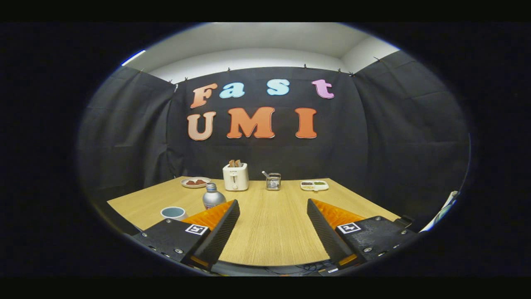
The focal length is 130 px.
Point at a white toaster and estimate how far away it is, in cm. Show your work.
Location: (235, 176)
Endpoints: (223, 178), (248, 176)
Span in the image = √((248 - 223)² + (178 - 176)²) = 25 px
Physical span ≈ 15.0 cm
Distance from the camera = focal length × physical span / span in the image = 130 × 15.0 / 25 = 78.0 cm
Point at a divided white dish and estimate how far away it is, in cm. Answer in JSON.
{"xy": [314, 185], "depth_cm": 74.1}
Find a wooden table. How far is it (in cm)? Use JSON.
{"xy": [269, 232], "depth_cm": 34.2}
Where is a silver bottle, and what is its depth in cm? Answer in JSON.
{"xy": [213, 196], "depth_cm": 38.3}
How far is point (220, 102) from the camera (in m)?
0.999
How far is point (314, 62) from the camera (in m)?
1.012
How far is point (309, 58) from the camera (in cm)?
101.6
